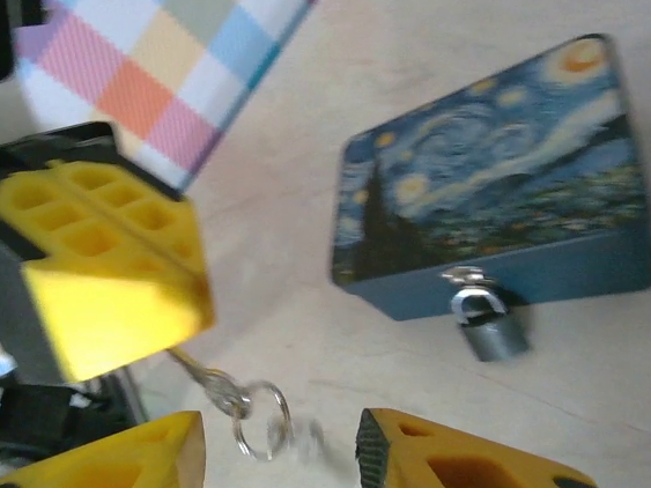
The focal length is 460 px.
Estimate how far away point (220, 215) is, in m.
0.599
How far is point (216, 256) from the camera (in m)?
0.562
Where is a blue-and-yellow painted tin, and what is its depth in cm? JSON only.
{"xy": [489, 187], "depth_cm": 25.0}
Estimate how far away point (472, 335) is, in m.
0.274
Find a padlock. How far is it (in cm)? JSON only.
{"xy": [486, 323], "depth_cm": 26.6}
